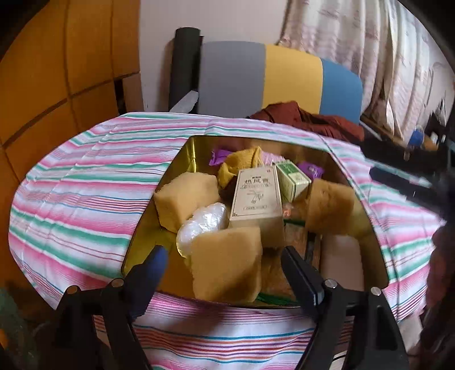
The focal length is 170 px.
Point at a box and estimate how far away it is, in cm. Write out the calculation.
Position in the image: (256, 204)
Edges: (231, 210), (281, 206)
Size in the image = sqrt((281 - 231)^2 + (210 - 206)^2) = 50 px
Physical size: about 5.0 cm
Distance = focal length * physical size / size in the image = 170 * 5.0 / 50 = 17.0 cm
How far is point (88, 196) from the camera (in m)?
0.253
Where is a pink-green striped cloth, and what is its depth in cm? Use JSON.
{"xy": [78, 207], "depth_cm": 23.2}
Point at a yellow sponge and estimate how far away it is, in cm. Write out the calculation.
Position in the image: (190, 191)
Edges: (159, 217), (214, 175)
Size in the image = sqrt((214 - 159)^2 + (217 - 175)^2) = 69 px
Physical size: about 8.8 cm
Distance = focal length * physical size / size in the image = 170 * 8.8 / 69 = 21.7 cm
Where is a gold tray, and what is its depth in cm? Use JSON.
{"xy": [193, 157], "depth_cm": 32.6}
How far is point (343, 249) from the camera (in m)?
0.173
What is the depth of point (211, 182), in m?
0.223
